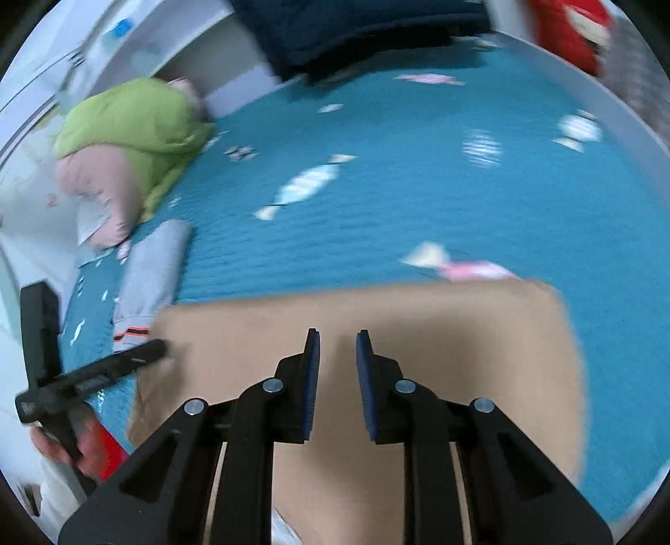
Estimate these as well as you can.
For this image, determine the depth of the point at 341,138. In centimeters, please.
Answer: 42.0 centimeters.
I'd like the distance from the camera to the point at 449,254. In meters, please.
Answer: 0.237 meters.
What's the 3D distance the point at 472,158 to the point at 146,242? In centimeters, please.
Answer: 62.5 centimeters.
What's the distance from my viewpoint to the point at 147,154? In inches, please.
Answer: 23.2 inches.
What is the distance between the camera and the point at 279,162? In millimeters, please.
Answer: 456 millimeters.
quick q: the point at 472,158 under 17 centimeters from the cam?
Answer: No.
